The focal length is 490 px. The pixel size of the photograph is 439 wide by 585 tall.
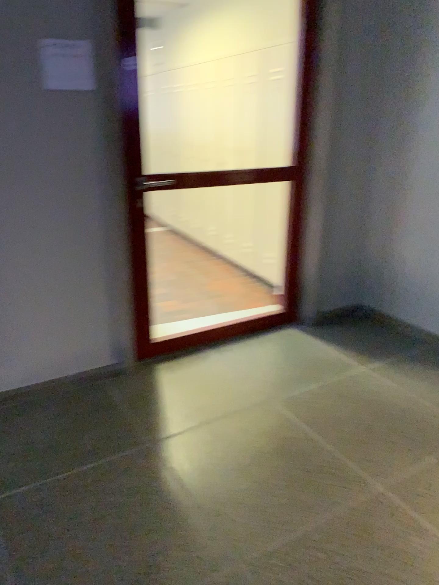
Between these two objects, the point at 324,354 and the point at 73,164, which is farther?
the point at 324,354

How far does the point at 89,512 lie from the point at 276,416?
0.99 meters

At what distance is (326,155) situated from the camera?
3047 mm

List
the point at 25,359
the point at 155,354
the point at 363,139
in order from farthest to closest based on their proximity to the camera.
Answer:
1. the point at 363,139
2. the point at 155,354
3. the point at 25,359

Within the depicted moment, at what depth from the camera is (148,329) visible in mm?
3029

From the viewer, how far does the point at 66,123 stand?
2252 mm

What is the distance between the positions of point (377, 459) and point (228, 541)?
777 mm

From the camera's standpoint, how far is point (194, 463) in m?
2.06

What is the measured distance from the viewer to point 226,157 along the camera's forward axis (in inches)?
185

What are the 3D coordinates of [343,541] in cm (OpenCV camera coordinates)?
(43, 89, 169)

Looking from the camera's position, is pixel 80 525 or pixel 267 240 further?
pixel 267 240

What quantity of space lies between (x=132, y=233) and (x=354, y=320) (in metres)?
1.81

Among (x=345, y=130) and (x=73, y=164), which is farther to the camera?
(x=345, y=130)

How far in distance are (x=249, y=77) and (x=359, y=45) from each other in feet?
4.09

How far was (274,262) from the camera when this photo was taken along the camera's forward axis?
4109 mm

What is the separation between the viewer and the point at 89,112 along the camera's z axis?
229 centimetres

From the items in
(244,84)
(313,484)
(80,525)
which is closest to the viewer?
(80,525)

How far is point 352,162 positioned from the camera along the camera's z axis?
3.26 metres

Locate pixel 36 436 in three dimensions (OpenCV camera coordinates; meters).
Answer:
(-0.83, 0.69, 2.21)

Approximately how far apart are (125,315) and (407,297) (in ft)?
6.27

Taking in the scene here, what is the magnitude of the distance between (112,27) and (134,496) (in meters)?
2.01

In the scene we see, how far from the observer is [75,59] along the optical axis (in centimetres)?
219

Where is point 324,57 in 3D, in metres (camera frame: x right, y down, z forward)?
(0.62, -1.35, 2.85)
